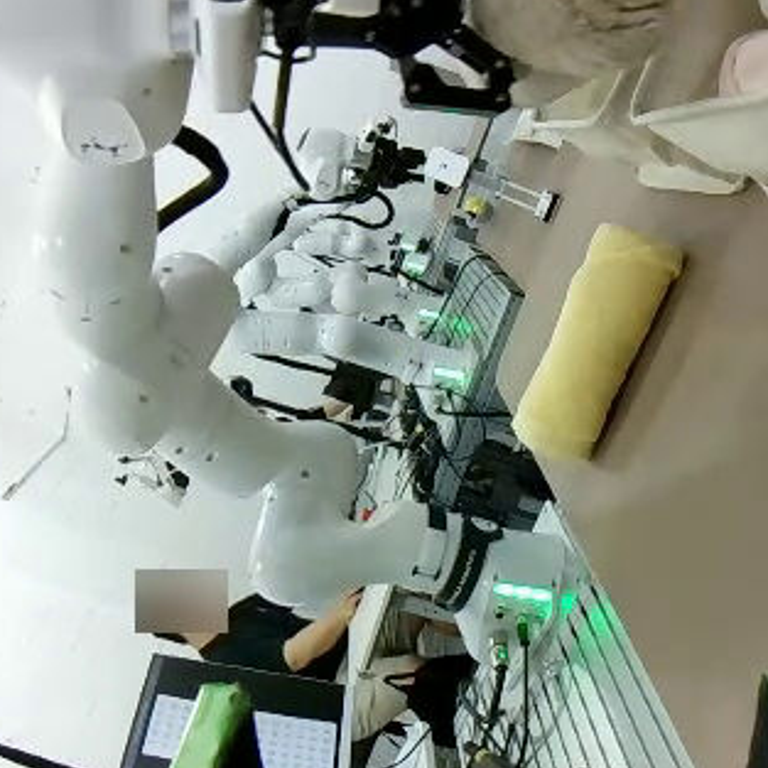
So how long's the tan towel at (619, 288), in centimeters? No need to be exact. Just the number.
21
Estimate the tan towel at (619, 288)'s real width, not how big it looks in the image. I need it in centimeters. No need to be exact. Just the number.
7
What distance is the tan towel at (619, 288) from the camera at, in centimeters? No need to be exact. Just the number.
73
